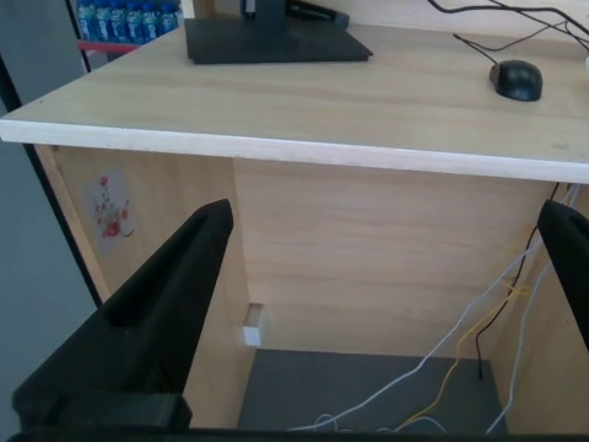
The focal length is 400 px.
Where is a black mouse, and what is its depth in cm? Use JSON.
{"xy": [515, 75], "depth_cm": 43.9}
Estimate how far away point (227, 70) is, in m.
0.441
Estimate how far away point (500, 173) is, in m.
0.322
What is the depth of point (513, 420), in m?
1.056
